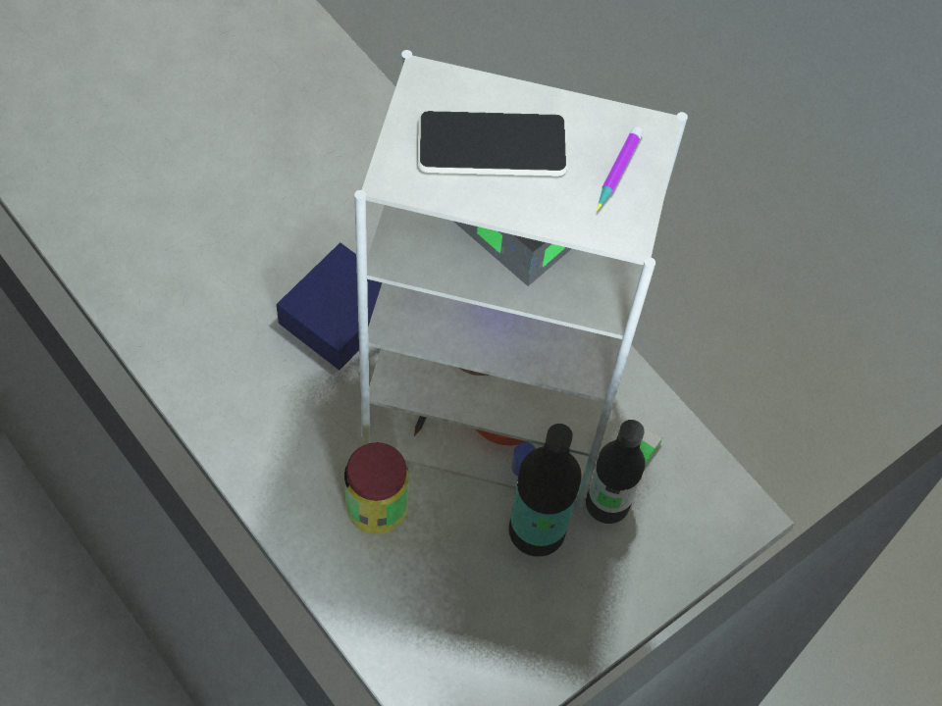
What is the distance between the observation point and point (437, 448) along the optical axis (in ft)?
6.930

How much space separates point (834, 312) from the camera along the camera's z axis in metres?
3.186

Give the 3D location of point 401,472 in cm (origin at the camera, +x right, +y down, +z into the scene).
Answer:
(-8.7, 15.0, 196.6)

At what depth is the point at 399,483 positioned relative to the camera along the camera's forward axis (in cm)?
195.8

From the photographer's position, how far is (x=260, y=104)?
7.781ft

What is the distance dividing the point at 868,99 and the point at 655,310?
0.742 m

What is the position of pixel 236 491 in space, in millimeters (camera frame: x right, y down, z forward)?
(-311, 185, 2078)

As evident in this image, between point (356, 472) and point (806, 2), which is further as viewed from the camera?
point (806, 2)

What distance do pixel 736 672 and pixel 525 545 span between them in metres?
0.315

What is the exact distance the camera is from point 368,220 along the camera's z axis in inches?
89.97

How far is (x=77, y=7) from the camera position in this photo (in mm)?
2441

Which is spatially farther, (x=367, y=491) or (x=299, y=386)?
(x=299, y=386)

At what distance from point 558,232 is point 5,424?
1561 mm

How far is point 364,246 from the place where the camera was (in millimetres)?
1635

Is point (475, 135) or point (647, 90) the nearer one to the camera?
point (475, 135)

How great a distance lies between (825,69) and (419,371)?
183.5 centimetres

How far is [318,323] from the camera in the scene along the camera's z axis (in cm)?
213.8
